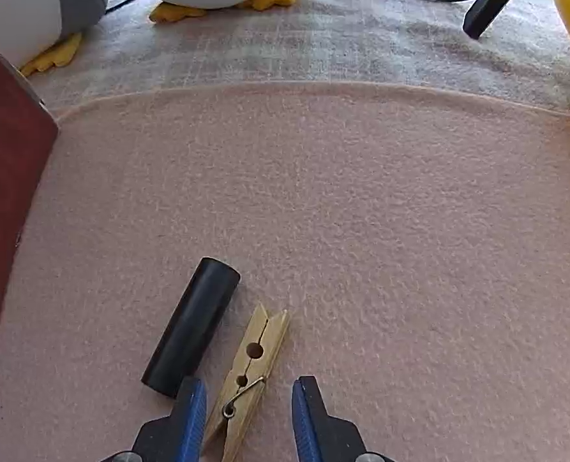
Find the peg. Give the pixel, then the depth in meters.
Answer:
(247, 386), 0.123 meters

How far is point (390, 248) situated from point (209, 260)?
0.229 ft

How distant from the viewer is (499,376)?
4.86 inches

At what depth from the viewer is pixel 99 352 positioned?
0.144 metres

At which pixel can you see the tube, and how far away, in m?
(192, 325), 0.132 m

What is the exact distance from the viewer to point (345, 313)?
14.1 centimetres

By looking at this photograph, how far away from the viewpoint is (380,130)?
0.179 meters

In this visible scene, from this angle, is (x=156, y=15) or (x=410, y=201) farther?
(x=156, y=15)

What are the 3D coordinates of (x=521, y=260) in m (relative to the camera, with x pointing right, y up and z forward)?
(0.099, -0.009, 0.143)

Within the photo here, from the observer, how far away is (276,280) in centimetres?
15.0

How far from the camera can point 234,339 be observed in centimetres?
14.1

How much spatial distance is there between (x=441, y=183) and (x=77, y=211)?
0.173 meters

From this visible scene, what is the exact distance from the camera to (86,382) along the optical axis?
138 mm

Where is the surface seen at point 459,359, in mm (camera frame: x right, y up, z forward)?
(65, -44, 129)

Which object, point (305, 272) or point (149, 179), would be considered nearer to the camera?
point (305, 272)

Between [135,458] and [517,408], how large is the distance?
0.425 ft

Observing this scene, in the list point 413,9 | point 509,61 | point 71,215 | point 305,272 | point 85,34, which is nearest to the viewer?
point 305,272

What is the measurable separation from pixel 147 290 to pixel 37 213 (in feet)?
0.293

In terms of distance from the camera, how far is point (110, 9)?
286 mm
